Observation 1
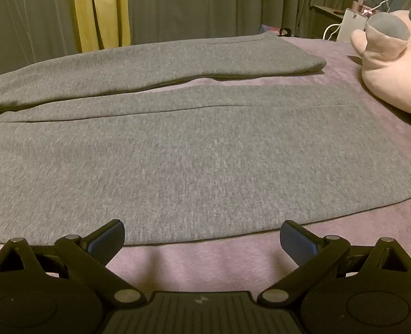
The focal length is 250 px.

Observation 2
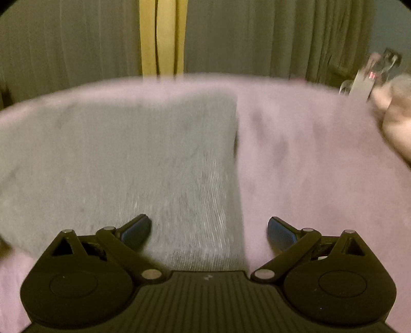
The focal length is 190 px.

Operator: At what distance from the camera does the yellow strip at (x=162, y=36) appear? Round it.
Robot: 85 cm, roughly.
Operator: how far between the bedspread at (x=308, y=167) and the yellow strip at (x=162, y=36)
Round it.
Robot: I'd say 107 cm.
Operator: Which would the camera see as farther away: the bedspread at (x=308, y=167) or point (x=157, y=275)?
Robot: My answer is the bedspread at (x=308, y=167).
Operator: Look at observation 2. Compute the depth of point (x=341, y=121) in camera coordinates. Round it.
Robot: It's about 33 cm away.
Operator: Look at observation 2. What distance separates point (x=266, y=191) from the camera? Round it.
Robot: 21 cm.
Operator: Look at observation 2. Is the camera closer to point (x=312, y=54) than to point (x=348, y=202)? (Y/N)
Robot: N
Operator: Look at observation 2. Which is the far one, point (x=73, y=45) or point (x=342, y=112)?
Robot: I'd go with point (x=73, y=45).
